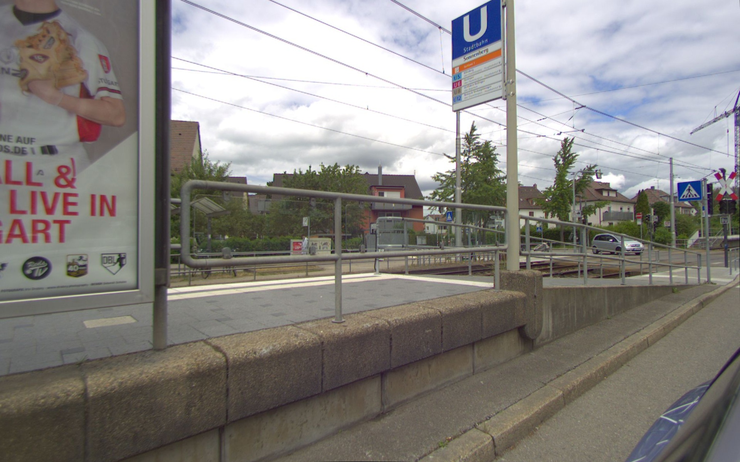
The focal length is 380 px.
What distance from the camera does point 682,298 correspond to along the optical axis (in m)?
7.80

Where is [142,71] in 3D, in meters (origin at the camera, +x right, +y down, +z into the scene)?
(-1.11, -0.75, 1.92)

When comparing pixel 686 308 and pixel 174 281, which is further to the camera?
pixel 174 281

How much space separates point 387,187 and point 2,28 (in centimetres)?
4704

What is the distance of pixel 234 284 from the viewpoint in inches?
443

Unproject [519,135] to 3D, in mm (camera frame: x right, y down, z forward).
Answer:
(1795, -1023, 4455)

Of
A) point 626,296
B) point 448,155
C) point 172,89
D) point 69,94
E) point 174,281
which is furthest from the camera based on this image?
point 448,155

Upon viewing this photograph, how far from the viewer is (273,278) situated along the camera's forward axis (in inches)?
495

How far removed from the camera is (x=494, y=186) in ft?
123

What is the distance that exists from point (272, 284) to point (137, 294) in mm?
3667

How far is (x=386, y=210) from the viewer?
48.2 metres

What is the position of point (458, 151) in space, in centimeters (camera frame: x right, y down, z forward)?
(518, -400, 2113)

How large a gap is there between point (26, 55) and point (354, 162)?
3727 centimetres

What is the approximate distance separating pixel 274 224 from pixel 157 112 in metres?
32.2

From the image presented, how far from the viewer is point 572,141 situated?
47.8 m

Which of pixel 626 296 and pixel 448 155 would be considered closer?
pixel 626 296

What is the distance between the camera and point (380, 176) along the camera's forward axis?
164ft

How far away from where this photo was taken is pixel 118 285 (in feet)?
38.3

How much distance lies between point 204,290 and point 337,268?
7.13 m

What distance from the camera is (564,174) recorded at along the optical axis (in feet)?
150

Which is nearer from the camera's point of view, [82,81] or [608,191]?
[82,81]

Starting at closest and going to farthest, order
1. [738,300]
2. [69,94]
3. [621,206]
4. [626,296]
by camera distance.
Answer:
[69,94] → [626,296] → [738,300] → [621,206]

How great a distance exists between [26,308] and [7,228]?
885cm
